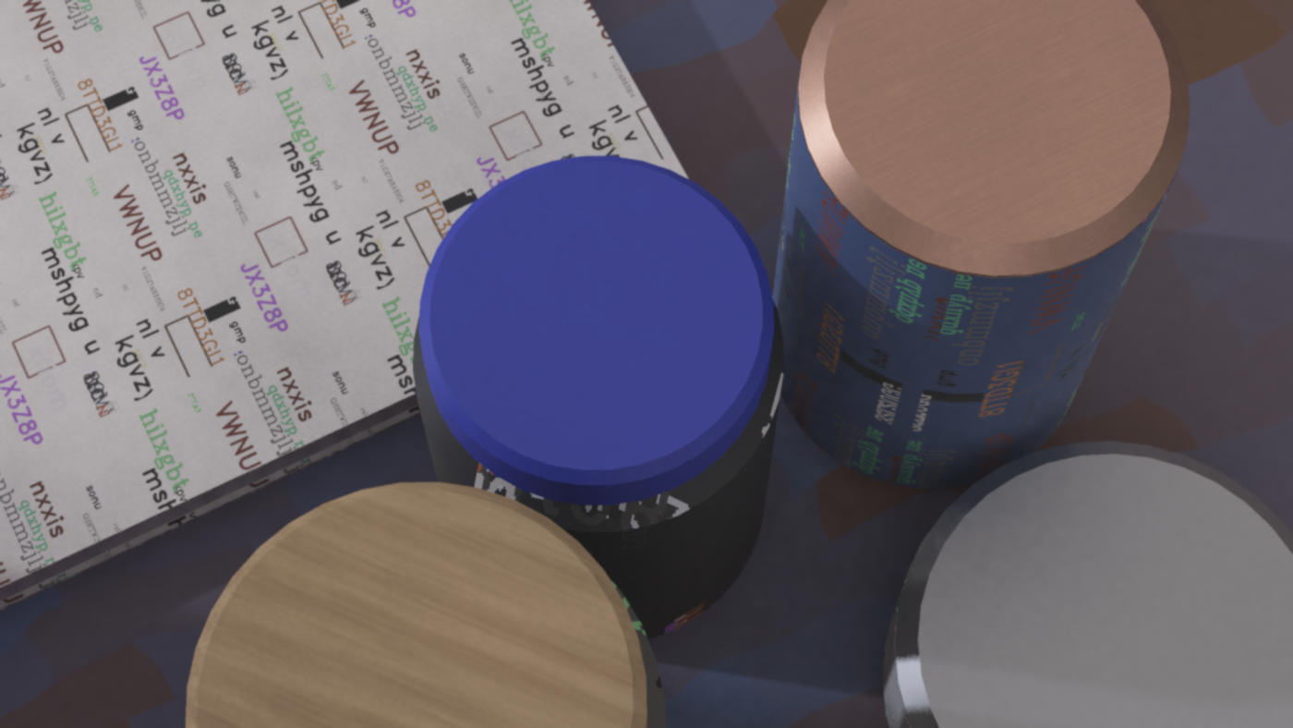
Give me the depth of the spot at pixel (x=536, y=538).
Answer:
37.5 centimetres.
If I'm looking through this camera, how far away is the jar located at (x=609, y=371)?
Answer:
42.3 centimetres.
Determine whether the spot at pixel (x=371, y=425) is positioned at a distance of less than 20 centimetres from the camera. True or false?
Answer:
False.
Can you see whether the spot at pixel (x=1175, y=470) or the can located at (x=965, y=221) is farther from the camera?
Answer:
The spot at pixel (x=1175, y=470).
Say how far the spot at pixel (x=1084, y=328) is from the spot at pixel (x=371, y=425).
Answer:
15.6 centimetres.
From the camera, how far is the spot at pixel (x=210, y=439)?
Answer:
51.5 centimetres.
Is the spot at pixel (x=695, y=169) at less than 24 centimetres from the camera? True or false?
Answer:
False.
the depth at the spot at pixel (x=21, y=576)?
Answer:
50.5 centimetres.
